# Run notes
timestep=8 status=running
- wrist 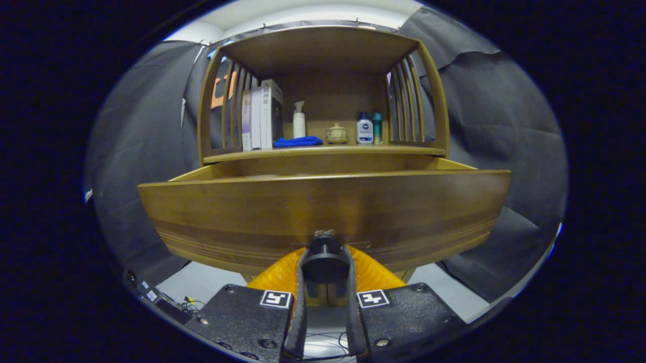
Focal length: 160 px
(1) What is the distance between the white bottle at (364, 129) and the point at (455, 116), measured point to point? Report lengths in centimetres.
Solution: 56.1 centimetres
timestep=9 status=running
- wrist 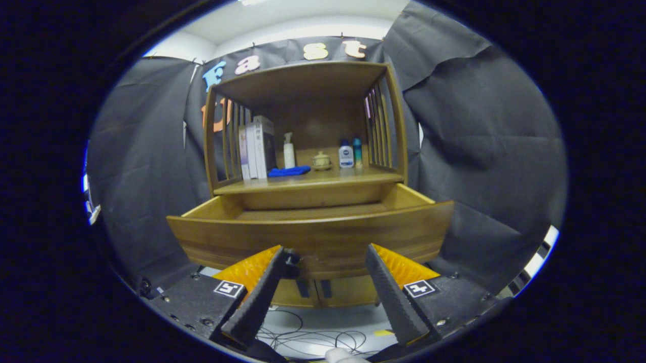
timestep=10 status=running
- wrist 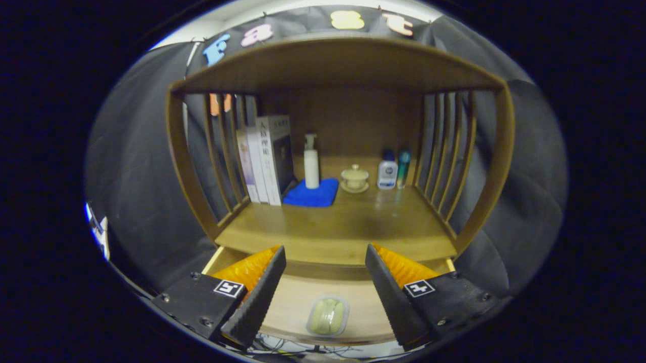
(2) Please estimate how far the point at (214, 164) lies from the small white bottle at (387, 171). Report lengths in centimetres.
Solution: 47.4 centimetres
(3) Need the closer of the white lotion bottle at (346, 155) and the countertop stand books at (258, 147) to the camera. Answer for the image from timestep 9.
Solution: the countertop stand books
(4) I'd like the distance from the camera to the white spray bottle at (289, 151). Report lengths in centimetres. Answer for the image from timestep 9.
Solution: 67.2 centimetres
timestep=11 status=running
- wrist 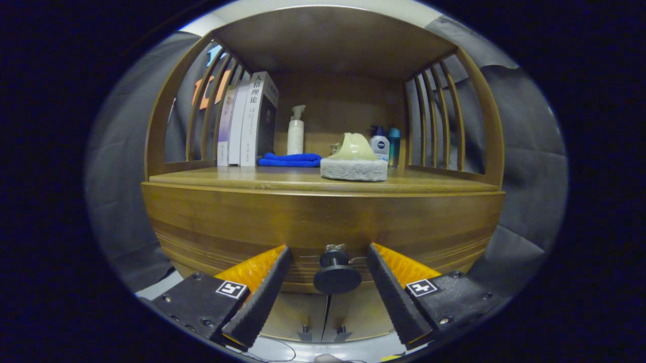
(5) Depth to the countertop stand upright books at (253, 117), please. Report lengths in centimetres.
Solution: 30.5 centimetres
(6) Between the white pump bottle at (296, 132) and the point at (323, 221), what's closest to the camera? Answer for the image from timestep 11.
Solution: the point at (323, 221)
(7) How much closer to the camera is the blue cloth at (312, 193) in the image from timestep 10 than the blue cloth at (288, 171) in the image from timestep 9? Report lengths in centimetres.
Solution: 11.5 centimetres
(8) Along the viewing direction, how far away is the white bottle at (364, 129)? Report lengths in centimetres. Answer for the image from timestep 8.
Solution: 58.1 centimetres
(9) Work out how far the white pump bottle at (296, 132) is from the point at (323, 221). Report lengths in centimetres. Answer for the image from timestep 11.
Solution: 35.6 centimetres
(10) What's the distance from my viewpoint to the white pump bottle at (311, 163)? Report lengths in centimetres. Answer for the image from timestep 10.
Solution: 49.5 centimetres
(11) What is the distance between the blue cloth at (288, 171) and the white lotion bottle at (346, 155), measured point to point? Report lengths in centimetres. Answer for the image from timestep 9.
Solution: 25.3 centimetres
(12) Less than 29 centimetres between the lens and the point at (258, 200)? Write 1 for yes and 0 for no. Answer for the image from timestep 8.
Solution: 1
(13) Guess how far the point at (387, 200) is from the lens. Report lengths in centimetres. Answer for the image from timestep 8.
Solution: 13.3 centimetres
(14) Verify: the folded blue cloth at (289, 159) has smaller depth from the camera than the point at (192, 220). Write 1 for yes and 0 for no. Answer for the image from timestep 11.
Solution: 0
